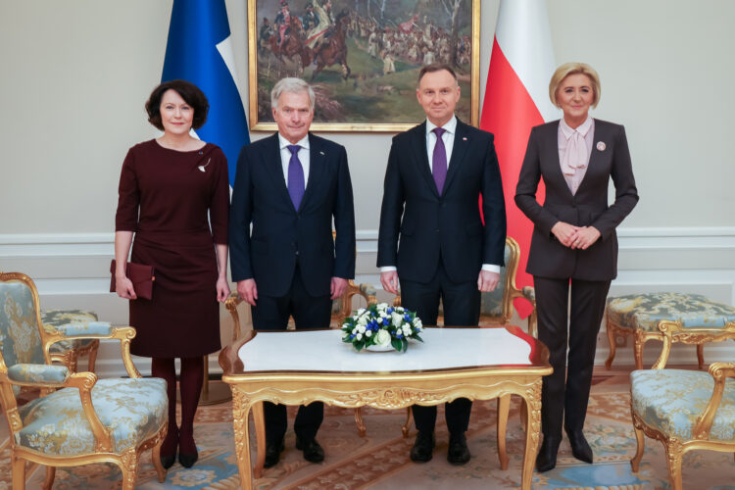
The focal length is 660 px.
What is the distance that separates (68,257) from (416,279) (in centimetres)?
267

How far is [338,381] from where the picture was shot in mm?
2254

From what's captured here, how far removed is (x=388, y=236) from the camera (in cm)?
299

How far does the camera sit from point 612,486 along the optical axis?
9.08ft

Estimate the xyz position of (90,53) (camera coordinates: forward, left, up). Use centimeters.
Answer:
(432, 182, 126)

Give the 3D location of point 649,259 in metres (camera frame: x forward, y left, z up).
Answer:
(4.69, -2.01, -0.10)

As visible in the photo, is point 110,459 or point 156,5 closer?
point 110,459

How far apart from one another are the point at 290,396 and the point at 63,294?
2807 millimetres

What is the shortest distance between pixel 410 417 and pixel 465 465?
0.48 m

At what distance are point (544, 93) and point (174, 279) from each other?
2.61 metres

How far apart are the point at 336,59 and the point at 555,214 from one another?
2.17 m

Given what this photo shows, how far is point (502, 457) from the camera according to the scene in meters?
2.96

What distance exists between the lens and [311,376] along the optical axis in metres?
2.24

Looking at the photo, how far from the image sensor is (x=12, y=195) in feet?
14.3

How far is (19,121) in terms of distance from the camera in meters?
4.32

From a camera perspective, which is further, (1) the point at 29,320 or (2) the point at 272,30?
(2) the point at 272,30

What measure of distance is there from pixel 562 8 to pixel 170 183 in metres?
3.08

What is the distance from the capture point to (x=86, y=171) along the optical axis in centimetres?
439

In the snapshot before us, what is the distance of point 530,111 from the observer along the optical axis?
4168mm

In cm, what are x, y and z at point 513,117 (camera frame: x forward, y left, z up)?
(418, -92, 81)

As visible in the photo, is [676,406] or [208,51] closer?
[676,406]

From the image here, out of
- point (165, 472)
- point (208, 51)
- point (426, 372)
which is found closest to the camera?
point (426, 372)

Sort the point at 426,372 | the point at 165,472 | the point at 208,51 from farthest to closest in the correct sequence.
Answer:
the point at 208,51 > the point at 165,472 > the point at 426,372
